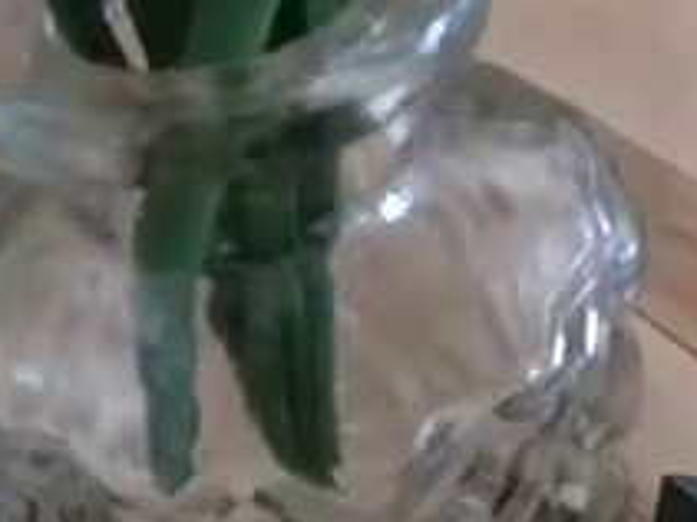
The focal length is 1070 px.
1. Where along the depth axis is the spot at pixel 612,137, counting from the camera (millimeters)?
290 mm.
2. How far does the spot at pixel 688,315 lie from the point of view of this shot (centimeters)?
23.3 cm.
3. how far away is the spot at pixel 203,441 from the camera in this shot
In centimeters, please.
7.6 cm.
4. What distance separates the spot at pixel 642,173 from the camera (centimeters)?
27.6 cm.
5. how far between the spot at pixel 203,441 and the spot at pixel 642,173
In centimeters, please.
21.9 cm.
